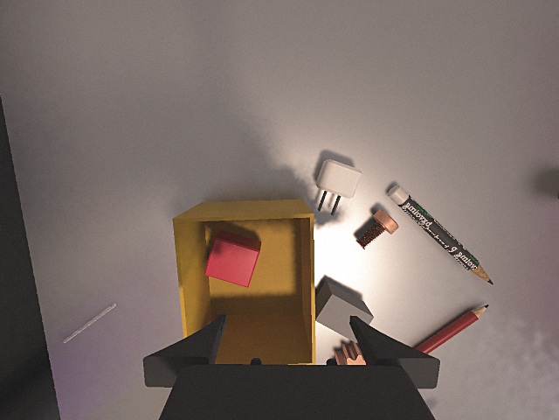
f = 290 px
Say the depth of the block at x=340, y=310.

25.5 cm.

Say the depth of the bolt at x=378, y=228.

25.9 cm.

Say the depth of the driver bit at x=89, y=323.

28.2 cm.

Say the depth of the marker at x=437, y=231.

26.2 cm.

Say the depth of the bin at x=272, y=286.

27.9 cm.

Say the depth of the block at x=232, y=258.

24.3 cm.

